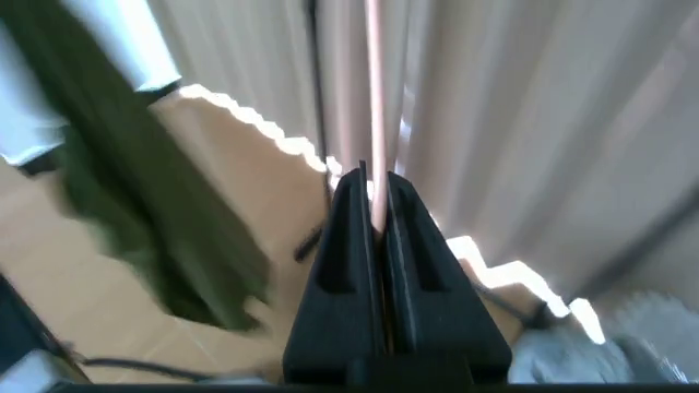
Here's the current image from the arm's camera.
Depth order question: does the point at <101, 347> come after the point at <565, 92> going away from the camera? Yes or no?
Yes.
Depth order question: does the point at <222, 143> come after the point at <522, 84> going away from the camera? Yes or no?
Yes.
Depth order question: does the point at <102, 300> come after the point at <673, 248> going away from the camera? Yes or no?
Yes.
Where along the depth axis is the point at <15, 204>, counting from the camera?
1.48 metres.
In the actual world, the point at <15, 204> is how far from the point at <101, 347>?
0.84 metres.
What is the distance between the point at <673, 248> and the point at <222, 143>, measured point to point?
1.57 metres.
